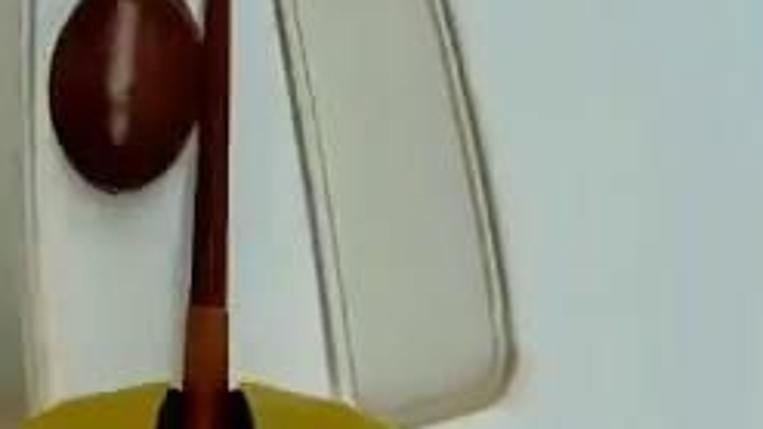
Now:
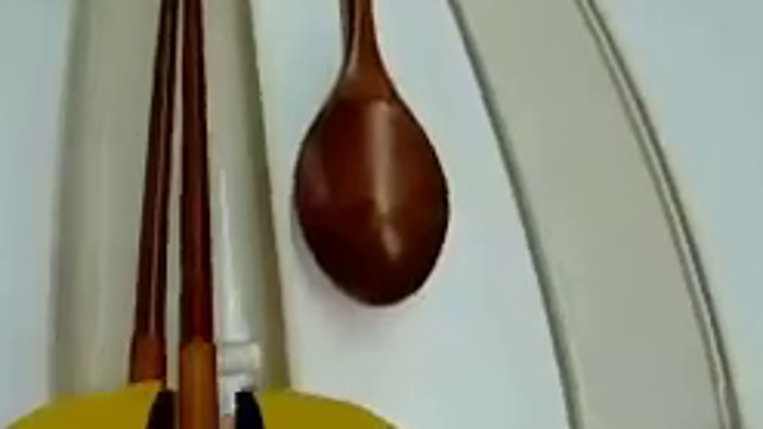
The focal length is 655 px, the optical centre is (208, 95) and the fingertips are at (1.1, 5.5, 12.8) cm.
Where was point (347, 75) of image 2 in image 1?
out of view
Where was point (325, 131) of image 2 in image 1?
[89, 7]
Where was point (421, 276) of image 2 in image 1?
[160, 165]
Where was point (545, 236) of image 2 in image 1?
[318, 142]
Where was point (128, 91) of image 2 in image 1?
out of view
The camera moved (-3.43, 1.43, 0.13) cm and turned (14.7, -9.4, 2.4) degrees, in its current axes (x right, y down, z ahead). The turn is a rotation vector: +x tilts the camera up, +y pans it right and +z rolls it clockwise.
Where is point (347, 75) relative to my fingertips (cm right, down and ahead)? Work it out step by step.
Same point in image 1: out of view, so can't triangulate
Depth ≈ 18.5 cm
Right of the camera = (x - centre x) × depth / focal length = (347 - 208) × 18.5 / 655 = 3.9 cm
Down from the camera = (y - centre y) × depth / focal length = (75 - 95) × 18.5 / 655 = -0.6 cm
From the fingertips = (right, down, depth) - fingertips = (3.9, -0.6, 18.5) - (1.1, 5.5, 12.8) = (2.8, -6.1, 5.7) cm
Would the fingertips close on that exact spot? no
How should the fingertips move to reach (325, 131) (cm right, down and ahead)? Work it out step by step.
Same point in image 1: (89, 7)
Lens distortion: small
With the camera's turn undone = (89, 7) rotated by (-14.7, 9.4, -2.4) degrees = (198, 179)
Disparity in x = 198 - 325 = -127 px
Pixels from centre = 198 - 208 = -10 px
Depth = (focal length × move right - pixels from centre × move ahead) / disparity = (655 × (-3.43) - (-10) × 0.13) / (-127) = (-2246.65 - (-1.3)) / (-127) = -2245.35 / (-127) = 17.7 cm
Right of the camera = (x - centre x) × depth / focal length = (325 - 208) × 17.7 / 655 = 3.2 cm
Down from the camera = (y - centre y) × depth / focal length = (131 - 95) × 17.7 / 655 = 1.0 cm
From the fingertips = (right, down, depth) - fingertips = (3.2, 1.0, 17.7) - (1.1, 5.5, 12.8) = (2.1, -4.5, 4.9) cm
Would the fingertips close on that exact spot? no
